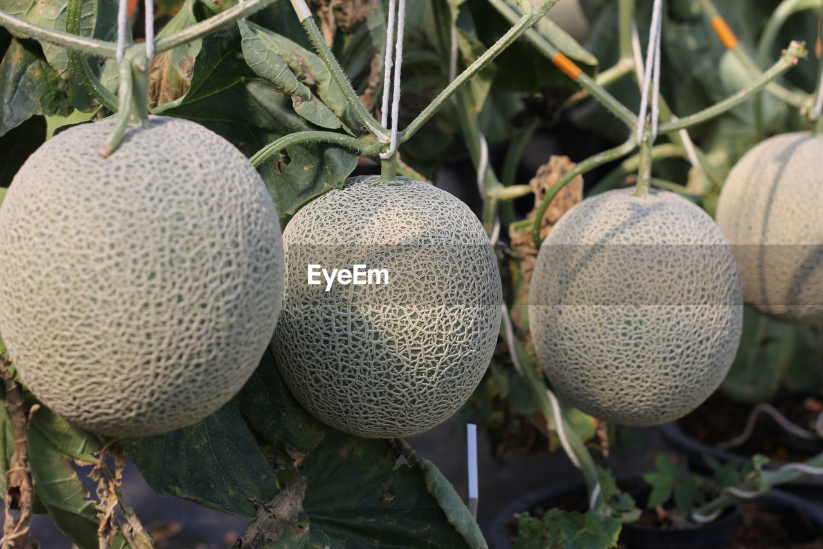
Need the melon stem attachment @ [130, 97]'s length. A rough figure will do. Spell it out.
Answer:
Two inches
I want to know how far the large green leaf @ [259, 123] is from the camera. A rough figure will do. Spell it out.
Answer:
Twenty-seven inches
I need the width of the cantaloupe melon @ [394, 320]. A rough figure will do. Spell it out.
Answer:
Five inches
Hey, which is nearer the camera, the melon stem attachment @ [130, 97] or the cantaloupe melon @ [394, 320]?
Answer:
The melon stem attachment
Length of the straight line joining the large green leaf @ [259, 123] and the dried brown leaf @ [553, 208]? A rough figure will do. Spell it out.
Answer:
Eleven inches
